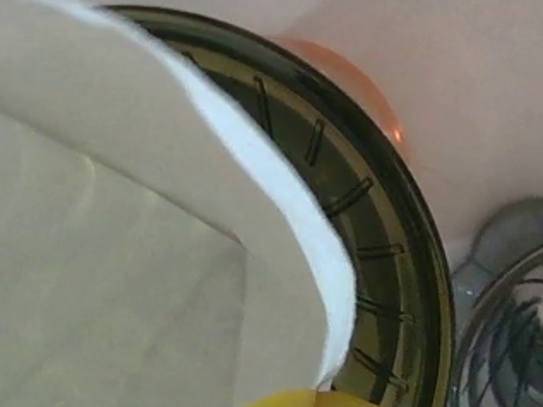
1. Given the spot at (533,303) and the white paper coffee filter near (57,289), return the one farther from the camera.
My answer is the spot at (533,303).
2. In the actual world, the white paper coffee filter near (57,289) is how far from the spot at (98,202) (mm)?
Estimated: 17 mm.
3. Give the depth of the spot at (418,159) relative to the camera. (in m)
Approximately 0.263 m.
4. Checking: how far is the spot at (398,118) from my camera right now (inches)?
The camera is 10.3 in from the spot at (398,118).
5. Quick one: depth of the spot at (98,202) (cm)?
Roughly 11.0 cm.
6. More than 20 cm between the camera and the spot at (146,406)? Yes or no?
No
